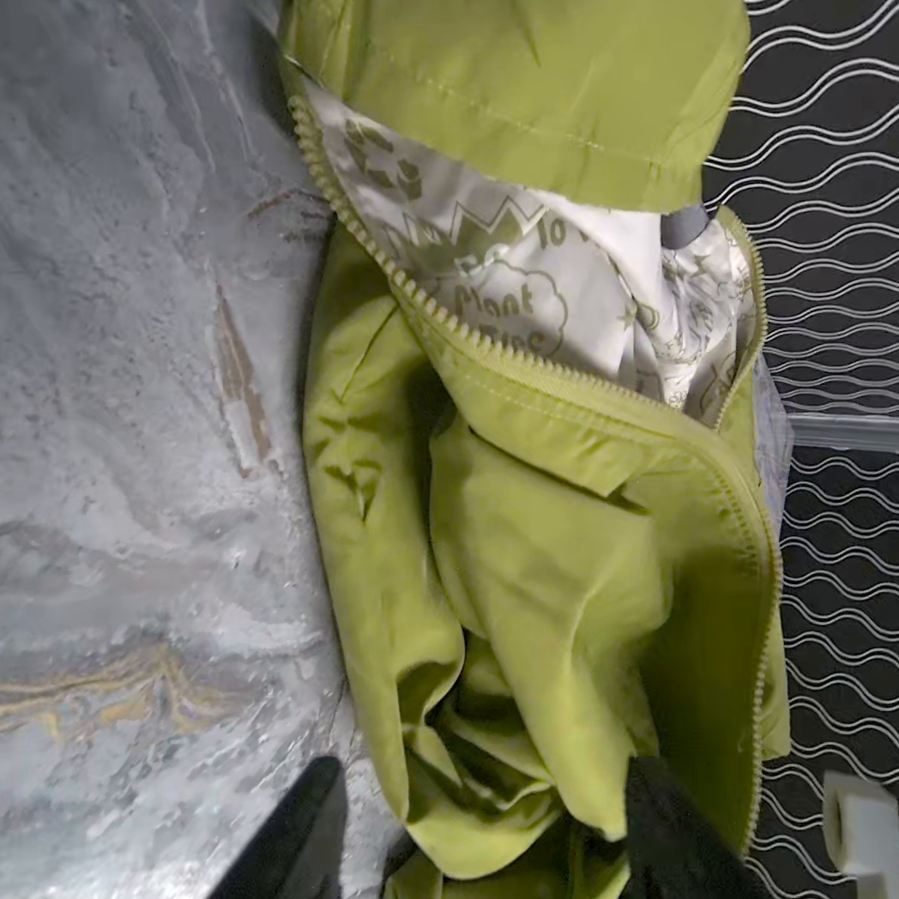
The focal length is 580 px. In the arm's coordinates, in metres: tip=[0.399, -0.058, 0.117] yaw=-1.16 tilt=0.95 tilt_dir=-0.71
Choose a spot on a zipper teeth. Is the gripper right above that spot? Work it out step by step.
Zipper teeth: at (546, 369)
Where the gripper would land: (182, 616)
Offset right in the image ≈ 0.070 m
Offset up in the image ≈ 0.062 m
Image right, in the arm's axes = (cos(yaw), sin(yaw)) = (cos(-1.16), sin(-1.16)) = (0.399, -0.917)
Image up, in the arm's axes = (-sin(yaw), cos(yaw)) = (0.917, 0.399)
Move = offset right × image right + offset up × image up = 0.070 × (0.399, -0.917) + 0.062 × (0.917, 0.399) = (0.085, -0.039) m
Goal = tip + move = (0.399, -0.058) + (0.085, -0.039) = (0.484, -0.097) m
Length of the move = √(0.085² + (-0.039)²) = 0.094 m
Lined up (within 0.02 m)? 0.094 ≥ 0.02, so no
